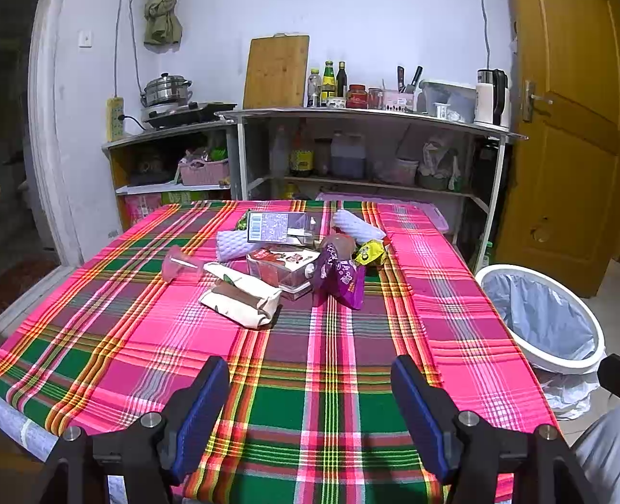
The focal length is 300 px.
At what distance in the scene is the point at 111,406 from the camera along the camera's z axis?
6.65 inches

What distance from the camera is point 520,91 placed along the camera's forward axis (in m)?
0.867

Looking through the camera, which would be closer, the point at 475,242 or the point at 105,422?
the point at 105,422

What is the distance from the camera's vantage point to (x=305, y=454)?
0.152 m

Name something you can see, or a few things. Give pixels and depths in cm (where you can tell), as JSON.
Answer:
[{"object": "pink cup", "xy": [181, 269]}, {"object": "clear plastic box", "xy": [287, 268]}, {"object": "plaid-clothed table", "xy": [315, 359], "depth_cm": 23.0}, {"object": "white rolled wrapper", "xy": [241, 297], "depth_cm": 27.7}, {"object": "yellow wrapper", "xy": [371, 254], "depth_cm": 34.9}, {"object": "purple snack bag", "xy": [339, 278], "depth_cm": 29.0}]

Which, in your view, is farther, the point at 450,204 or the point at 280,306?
the point at 450,204

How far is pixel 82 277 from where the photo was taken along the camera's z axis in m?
0.348

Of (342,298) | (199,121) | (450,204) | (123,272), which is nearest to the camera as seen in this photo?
(342,298)

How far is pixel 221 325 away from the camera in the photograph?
0.879ft

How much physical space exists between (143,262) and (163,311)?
144mm

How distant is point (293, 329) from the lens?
0.266 metres

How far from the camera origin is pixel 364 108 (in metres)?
1.238

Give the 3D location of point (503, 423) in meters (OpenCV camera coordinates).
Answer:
(0.146, 0.123, 0.157)

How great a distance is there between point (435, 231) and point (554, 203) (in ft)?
3.498

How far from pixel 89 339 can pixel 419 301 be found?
14.06 inches

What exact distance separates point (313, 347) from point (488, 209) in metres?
1.075

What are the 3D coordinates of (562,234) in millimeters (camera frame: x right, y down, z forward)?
(1226, -123, 1045)

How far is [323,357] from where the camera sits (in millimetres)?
233
